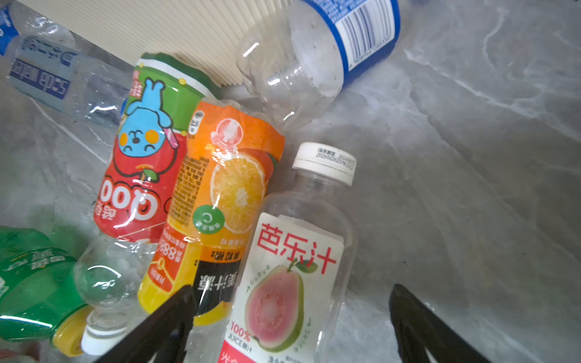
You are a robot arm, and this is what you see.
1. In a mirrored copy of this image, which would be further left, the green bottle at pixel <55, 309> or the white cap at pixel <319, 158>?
the white cap
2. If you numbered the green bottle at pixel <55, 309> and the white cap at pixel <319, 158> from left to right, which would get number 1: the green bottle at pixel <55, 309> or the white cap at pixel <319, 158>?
the green bottle
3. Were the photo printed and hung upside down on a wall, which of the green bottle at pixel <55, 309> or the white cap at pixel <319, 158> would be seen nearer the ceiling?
the green bottle
